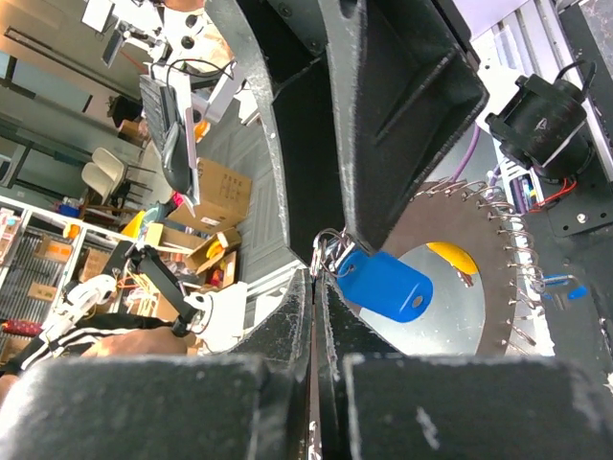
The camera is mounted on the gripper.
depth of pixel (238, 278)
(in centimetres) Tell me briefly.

In this image, the depth of pixel (238, 278) is roughly 288.2 cm.

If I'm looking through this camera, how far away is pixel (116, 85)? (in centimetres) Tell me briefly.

Pixel (116, 85) appears at a camera distance of 524.2 cm.

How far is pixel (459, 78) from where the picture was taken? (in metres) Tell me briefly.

The camera sees pixel (459, 78) at a depth of 0.157 m.

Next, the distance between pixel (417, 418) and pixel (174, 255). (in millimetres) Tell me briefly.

Pixel (417, 418) and pixel (174, 255) are 3331 mm apart.

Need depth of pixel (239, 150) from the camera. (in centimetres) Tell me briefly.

Pixel (239, 150) lies at roughly 370.7 cm from the camera.

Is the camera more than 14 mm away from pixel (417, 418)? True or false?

True

